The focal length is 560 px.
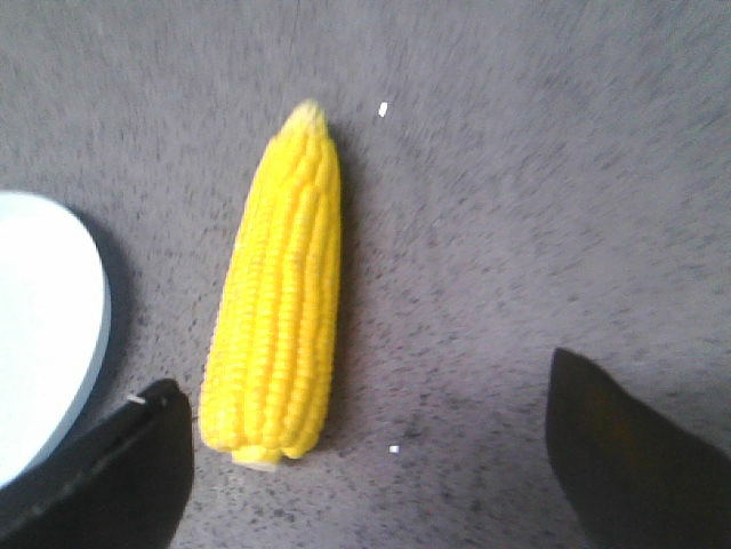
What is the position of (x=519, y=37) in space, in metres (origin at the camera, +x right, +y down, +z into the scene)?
(0.094, -0.134, 0.338)

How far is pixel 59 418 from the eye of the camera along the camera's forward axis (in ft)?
0.83

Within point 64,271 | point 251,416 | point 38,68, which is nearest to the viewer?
point 251,416

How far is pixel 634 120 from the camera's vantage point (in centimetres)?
29.3

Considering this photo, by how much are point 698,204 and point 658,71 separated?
8.6 cm

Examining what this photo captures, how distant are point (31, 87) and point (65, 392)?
9.69 inches

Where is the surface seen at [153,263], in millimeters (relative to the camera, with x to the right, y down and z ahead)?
(-114, 1, 309)

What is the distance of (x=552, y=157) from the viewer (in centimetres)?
29.2

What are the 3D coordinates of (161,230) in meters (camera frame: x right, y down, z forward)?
(-0.113, -0.017, 0.319)

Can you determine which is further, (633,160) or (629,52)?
(629,52)

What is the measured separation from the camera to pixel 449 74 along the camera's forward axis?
33.4 centimetres

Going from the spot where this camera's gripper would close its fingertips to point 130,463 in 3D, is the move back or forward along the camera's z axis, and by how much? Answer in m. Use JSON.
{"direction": "back", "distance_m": 0.026}

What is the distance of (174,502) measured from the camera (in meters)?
0.11

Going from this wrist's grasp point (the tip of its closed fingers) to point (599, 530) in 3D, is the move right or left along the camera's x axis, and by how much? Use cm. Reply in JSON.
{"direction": "right", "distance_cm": 3.8}

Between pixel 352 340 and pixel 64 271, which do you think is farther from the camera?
pixel 64 271

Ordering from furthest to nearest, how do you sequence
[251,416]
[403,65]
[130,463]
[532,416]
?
[403,65]
[532,416]
[251,416]
[130,463]

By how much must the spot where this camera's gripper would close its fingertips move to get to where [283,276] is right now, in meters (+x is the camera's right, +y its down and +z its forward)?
(-0.036, -0.026, 0.119)

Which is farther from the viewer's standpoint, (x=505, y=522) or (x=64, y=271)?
(x=64, y=271)

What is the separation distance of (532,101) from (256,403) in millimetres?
219

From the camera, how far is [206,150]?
34.2cm

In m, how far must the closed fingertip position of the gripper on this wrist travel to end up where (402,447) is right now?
0.13

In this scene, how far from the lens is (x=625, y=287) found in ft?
0.82

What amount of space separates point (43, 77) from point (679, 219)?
0.42m

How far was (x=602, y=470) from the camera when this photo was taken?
9.6 centimetres

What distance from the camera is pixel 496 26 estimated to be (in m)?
0.35

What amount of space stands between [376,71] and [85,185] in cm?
19.2

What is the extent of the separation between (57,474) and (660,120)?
0.30 m
